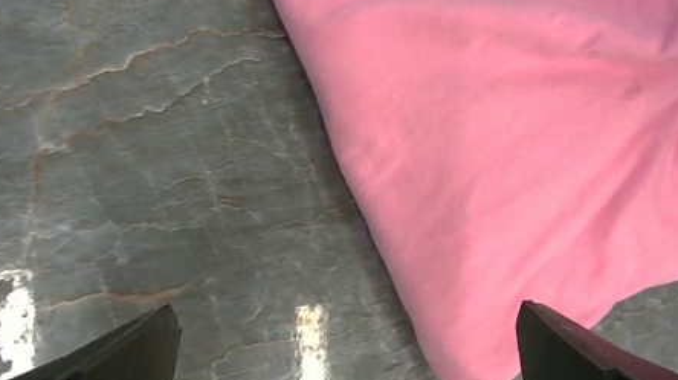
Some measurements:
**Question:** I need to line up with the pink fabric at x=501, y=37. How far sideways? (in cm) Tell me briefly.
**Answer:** Maybe 6.4 cm to the right.

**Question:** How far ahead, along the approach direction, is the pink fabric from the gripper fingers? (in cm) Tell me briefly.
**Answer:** Roughly 14.2 cm.

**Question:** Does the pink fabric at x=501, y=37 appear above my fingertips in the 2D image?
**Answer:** Yes.

